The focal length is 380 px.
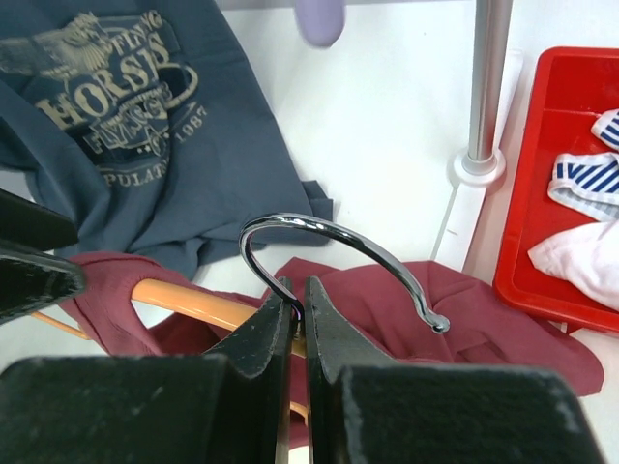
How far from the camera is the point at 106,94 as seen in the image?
1.461 ft

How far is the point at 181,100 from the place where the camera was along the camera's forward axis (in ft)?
1.753

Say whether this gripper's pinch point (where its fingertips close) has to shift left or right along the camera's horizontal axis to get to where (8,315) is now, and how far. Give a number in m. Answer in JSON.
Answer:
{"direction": "left", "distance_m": 0.108}

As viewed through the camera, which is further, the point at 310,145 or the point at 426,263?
the point at 310,145

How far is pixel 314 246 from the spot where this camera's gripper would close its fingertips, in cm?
30.6

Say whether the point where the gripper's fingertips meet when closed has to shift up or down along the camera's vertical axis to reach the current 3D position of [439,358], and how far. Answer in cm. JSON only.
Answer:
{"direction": "down", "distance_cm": 9.0}

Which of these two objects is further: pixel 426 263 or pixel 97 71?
pixel 97 71

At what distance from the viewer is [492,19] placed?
265 millimetres

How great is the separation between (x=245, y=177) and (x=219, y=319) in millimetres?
351

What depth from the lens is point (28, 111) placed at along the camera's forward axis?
386 mm

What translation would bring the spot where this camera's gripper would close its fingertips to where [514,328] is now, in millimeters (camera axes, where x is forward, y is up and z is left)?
(172, -59, -178)

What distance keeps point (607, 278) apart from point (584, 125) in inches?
7.83

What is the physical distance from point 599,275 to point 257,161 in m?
0.392

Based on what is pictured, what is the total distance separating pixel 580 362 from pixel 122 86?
1.849 ft

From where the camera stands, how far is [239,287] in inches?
18.08

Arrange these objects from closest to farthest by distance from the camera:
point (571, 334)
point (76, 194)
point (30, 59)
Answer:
point (571, 334)
point (30, 59)
point (76, 194)

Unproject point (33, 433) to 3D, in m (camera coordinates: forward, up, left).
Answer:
(0.030, -0.016, 0.022)

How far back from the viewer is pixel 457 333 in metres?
0.336

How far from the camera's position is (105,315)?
0.180 metres

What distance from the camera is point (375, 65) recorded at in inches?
22.20

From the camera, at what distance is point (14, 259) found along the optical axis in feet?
0.432

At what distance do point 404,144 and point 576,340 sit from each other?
0.286 metres

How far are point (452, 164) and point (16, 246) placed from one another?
41.4 cm

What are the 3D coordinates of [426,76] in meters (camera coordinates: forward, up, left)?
(0.529, 0.223, -0.164)

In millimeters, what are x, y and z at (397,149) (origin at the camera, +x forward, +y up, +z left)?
(488, 111, -114)

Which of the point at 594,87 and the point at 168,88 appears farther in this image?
the point at 168,88

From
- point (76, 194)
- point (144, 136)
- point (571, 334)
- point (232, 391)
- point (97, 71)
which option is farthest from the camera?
point (144, 136)
